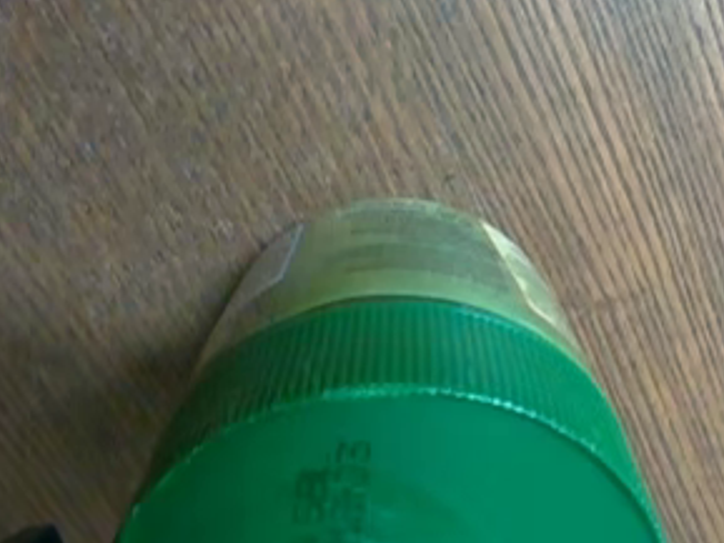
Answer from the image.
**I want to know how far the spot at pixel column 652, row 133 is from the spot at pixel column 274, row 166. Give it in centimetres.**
approx 7.5 cm

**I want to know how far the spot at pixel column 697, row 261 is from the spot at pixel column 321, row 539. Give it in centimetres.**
approx 11.0 cm

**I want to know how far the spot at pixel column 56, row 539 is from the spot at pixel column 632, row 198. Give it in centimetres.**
approx 11.8 cm

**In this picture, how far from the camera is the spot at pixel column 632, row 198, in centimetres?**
I'd say 16.0 cm.

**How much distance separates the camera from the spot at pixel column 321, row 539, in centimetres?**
Looks like 8.9 cm.

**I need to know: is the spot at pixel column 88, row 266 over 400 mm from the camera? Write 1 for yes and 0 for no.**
0

